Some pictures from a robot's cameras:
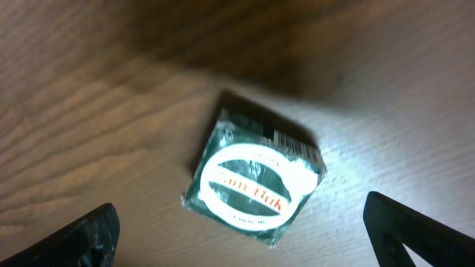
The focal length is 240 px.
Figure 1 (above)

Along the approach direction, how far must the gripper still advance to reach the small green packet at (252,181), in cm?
It's 3.5 centimeters.
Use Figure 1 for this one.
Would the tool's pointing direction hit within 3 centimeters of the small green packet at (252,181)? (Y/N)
Y
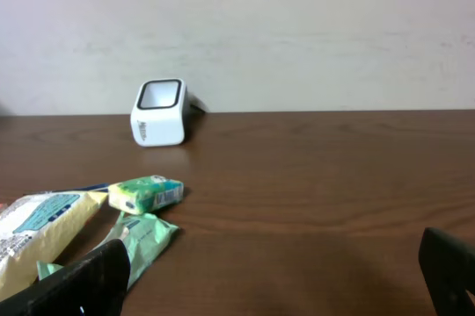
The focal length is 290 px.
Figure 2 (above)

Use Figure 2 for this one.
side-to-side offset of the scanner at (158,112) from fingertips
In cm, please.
Around 18.2 centimeters to the left.
